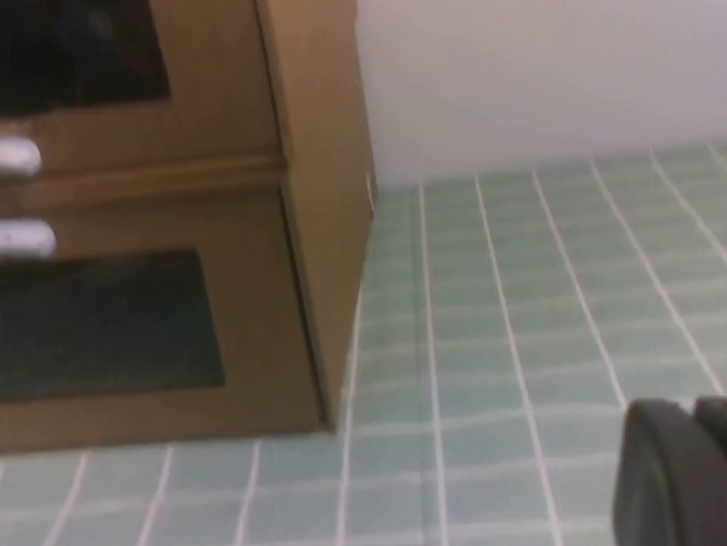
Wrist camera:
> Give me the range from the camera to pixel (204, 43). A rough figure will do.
It's 41 centimeters away.
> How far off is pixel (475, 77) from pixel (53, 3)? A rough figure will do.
41 centimeters or so.
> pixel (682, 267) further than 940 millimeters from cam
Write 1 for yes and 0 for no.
0
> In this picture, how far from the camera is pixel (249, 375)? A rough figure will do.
47 centimeters from the camera.
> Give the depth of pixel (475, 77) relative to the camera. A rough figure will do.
It's roughly 75 centimeters from the lens.
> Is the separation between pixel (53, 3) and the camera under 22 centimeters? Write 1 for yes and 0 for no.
0
